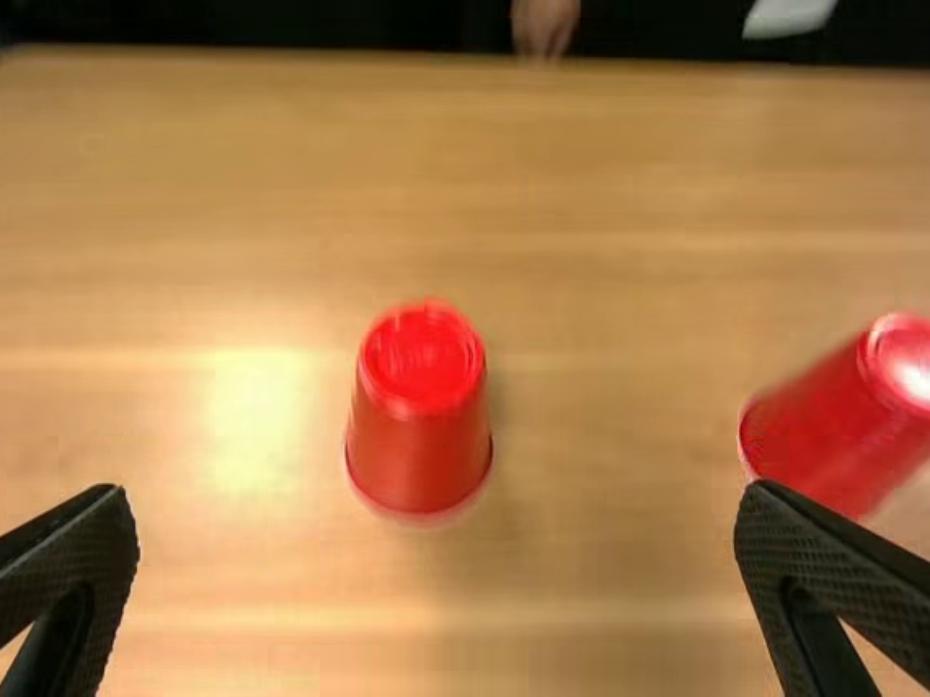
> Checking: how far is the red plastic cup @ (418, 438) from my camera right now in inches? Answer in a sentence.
I'd say 12.4 inches.
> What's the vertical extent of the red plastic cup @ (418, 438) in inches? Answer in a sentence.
It's 4.4 inches tall.
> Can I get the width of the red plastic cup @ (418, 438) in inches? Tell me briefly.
Close to 2.7 inches.
